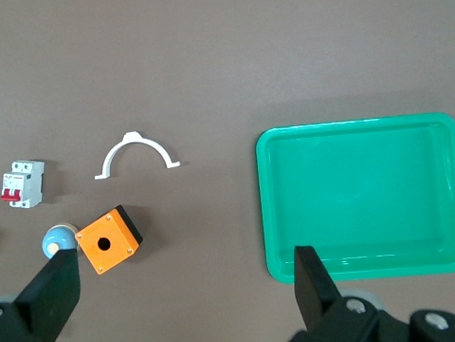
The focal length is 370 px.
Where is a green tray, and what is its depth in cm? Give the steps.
Position in the image: (367, 190)
Edge pixels: (356, 121), (370, 278)
Apparent span = sqrt((370 - 356)**2 + (278 - 121)**2) = 158 px
Physical span ~ 26.3 cm
Distance = focal length * physical span / apparent span = 370 * 26.3 / 158 = 61.6 cm
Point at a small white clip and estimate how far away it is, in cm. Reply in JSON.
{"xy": [131, 137], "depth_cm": 64.3}
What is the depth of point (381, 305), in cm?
63.1
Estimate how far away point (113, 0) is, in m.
0.66
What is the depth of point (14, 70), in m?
0.67
